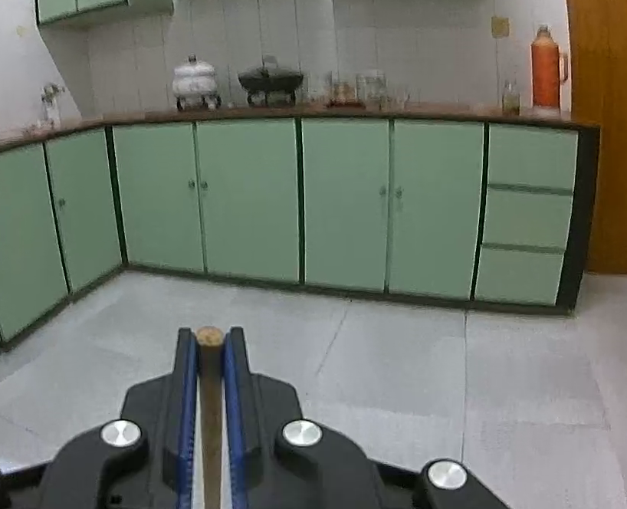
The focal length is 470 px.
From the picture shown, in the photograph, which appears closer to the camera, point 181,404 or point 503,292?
point 181,404

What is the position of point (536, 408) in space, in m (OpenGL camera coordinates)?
(0.707, -0.469, -1.283)

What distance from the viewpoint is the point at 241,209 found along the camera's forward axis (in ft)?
6.523

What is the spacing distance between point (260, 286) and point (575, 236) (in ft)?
4.527

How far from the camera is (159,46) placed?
233.3cm

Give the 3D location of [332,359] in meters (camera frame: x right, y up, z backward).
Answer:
(0.071, -0.355, -1.584)

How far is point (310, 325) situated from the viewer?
1803 mm

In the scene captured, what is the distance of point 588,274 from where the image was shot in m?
2.146

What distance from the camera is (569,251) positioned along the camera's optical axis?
166.2 cm

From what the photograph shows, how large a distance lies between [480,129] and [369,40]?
31.43 inches

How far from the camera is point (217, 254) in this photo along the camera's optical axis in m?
2.101

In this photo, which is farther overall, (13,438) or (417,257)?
(417,257)

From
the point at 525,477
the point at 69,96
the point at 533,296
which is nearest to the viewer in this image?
the point at 525,477

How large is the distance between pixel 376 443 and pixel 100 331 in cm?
114.3

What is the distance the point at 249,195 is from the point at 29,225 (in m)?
0.917

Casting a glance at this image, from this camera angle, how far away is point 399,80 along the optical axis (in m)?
2.110

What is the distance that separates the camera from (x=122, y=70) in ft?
8.008

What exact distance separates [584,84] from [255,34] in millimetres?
1671

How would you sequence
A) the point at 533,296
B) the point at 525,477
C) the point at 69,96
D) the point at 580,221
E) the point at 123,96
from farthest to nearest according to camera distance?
the point at 123,96 > the point at 69,96 > the point at 533,296 > the point at 580,221 > the point at 525,477

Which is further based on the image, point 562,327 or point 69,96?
point 69,96

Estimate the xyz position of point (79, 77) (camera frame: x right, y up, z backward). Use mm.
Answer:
(-1360, 1062, -2406)

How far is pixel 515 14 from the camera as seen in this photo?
6.077 feet

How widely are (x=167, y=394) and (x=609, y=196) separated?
2.498 meters
